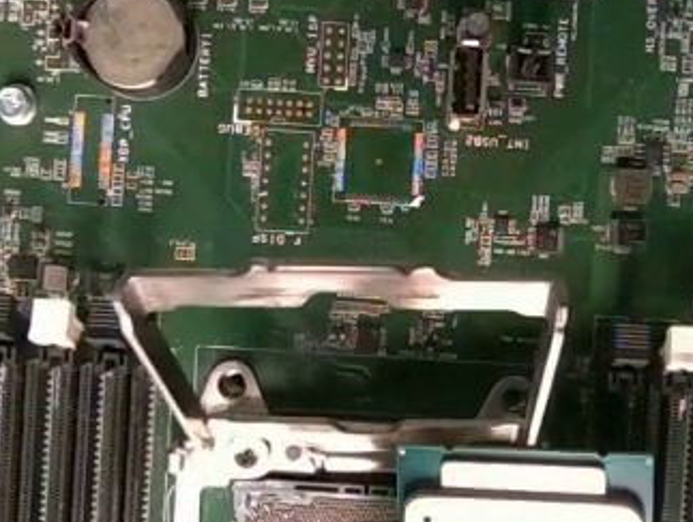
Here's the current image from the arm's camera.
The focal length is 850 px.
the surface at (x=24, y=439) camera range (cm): 17.5
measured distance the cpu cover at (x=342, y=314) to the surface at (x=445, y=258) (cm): 2.3
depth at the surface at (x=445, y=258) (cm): 16.9
